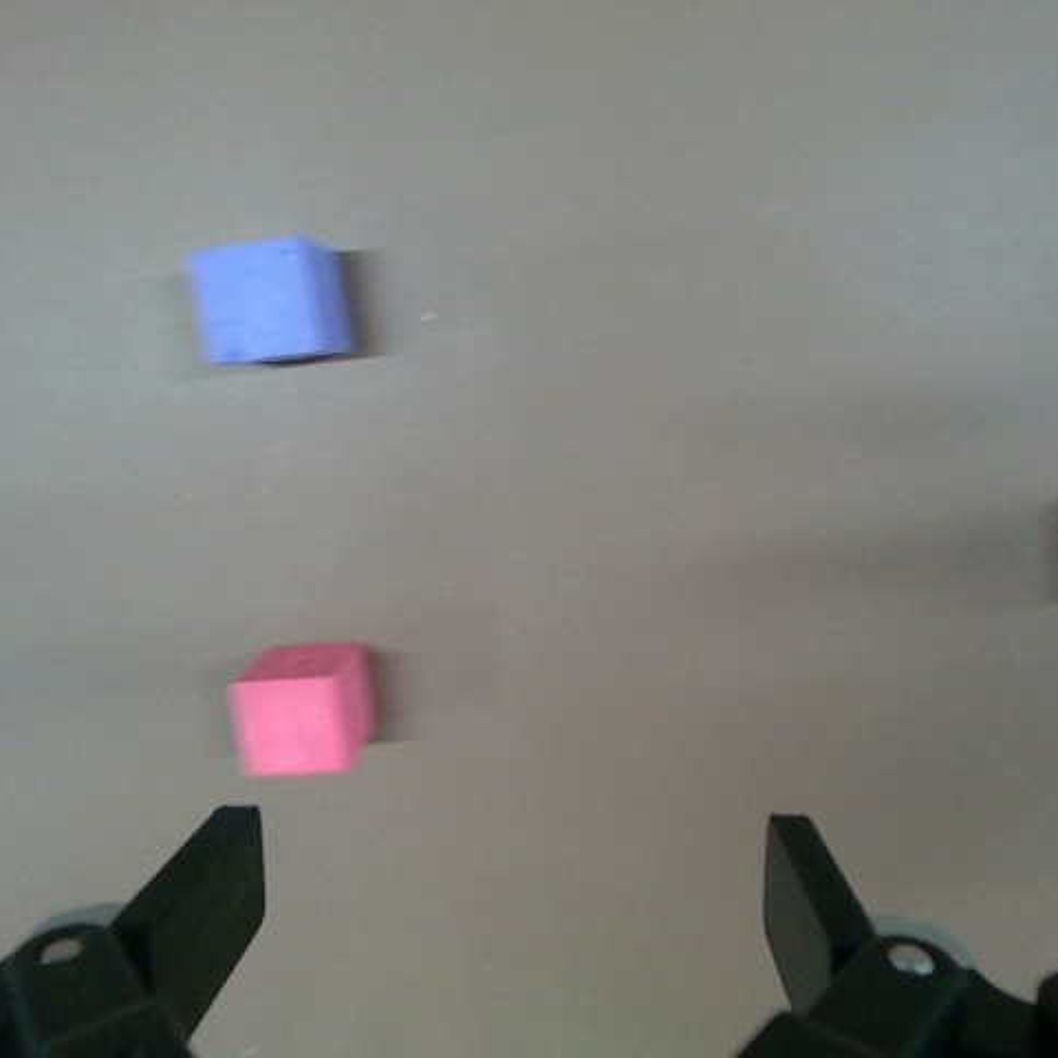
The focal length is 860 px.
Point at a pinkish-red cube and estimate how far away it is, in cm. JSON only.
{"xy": [300, 704], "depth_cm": 49.0}
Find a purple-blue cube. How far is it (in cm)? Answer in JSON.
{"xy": [270, 298], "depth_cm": 44.3}
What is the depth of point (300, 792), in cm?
56.7
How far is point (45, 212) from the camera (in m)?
0.49
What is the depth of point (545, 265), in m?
0.49
